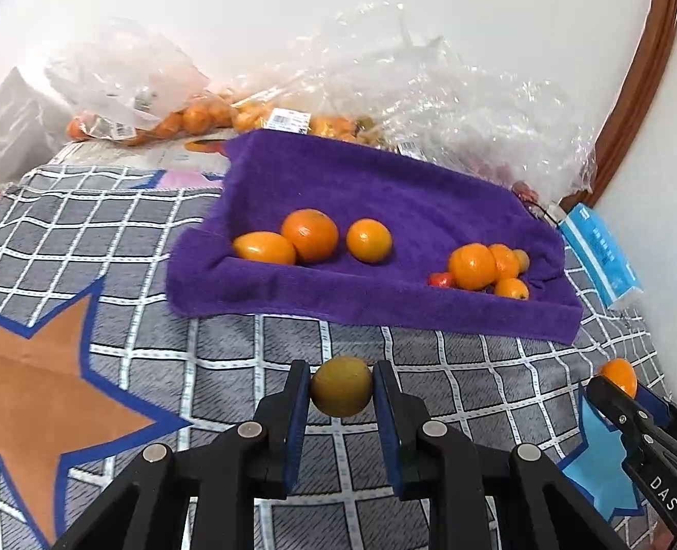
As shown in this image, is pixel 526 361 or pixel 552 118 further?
pixel 552 118

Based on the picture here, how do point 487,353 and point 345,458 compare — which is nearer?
point 345,458

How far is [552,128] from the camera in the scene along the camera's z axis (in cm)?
29.7

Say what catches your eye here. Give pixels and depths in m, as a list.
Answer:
- small yellow-green fruit (341, 386): 0.108 m
- purple towel tray (371, 303): 0.198 m
- checked bedcover (223, 344): 0.174 m

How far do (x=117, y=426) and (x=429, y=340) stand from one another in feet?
0.678

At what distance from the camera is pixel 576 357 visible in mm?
232

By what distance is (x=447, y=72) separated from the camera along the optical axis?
331 millimetres

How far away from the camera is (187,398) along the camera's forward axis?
14.4 centimetres

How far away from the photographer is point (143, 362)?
0.489 ft

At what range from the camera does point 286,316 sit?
0.200 m

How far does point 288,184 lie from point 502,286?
21.6 cm

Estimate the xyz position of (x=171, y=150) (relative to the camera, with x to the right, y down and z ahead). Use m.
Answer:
(-0.191, -0.145, 0.307)

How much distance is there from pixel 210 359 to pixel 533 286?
313mm

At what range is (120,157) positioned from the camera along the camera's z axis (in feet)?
0.918

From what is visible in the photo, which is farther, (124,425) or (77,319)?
(77,319)

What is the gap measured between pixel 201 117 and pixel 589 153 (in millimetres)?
626

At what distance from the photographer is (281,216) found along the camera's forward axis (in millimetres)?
261

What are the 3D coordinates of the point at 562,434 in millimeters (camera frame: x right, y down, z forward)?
(179, 124, 180)
